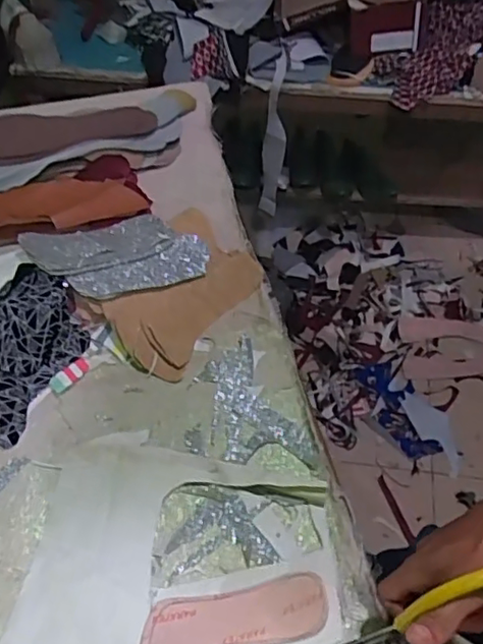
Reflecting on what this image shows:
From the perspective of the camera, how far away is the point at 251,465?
629 mm

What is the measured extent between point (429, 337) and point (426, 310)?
3.27 inches

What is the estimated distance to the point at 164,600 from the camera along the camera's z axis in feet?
1.820

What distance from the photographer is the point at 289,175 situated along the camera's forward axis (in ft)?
5.037

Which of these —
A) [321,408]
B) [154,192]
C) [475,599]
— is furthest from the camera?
[321,408]

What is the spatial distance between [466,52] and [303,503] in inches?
37.98

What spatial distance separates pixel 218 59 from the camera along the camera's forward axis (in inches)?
45.76

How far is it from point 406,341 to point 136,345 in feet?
3.485

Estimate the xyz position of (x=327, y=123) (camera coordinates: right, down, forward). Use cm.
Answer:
(21.9, -50.5, 157.0)

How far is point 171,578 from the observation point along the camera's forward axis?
57.0 cm

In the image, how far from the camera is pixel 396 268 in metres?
1.736

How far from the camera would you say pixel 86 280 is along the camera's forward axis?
27.64 inches

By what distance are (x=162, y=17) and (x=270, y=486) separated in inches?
38.02

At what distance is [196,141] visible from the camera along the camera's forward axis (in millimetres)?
896

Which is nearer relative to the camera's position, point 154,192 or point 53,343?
point 53,343

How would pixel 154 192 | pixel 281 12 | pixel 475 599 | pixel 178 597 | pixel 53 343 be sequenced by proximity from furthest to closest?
pixel 281 12, pixel 154 192, pixel 53 343, pixel 178 597, pixel 475 599

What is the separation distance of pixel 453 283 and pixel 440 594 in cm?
140.3

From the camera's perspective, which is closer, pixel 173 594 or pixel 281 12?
pixel 173 594

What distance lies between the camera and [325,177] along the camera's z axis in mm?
1556

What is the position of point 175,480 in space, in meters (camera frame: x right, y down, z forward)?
(-0.065, 0.157, 0.619)

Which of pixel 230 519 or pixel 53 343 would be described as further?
pixel 53 343

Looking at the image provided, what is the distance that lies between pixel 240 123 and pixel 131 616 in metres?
1.186

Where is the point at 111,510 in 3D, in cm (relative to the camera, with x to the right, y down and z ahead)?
(-12.5, 18.2, 60.9)
